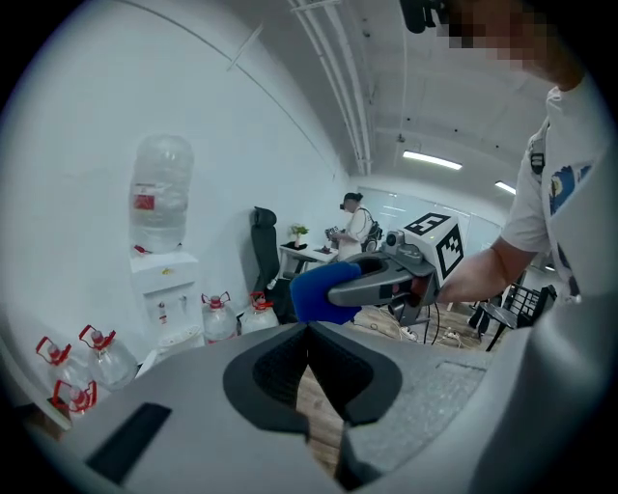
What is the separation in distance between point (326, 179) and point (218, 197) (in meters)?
2.129

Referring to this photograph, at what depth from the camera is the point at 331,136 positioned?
236.3 cm

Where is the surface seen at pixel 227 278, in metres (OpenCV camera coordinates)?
(-0.677, 0.264, 1.111)

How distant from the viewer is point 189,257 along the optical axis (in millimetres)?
600

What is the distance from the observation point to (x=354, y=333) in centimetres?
8.4

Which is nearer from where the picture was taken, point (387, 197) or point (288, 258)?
point (288, 258)

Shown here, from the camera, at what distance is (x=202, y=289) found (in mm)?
908

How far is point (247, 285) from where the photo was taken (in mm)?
1348

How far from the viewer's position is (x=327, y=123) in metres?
2.084

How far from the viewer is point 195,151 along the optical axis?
65.3cm

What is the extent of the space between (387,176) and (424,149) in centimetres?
146.8

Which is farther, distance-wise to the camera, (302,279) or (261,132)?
(261,132)

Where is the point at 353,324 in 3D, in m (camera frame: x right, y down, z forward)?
(0.568, 0.983, 1.665)

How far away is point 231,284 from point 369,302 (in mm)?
1277

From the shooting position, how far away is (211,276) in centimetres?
97.1

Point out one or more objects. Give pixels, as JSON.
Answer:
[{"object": "dispenser", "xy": [163, 281]}]

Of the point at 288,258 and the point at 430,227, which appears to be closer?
the point at 430,227

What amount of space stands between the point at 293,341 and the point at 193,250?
40.84 inches
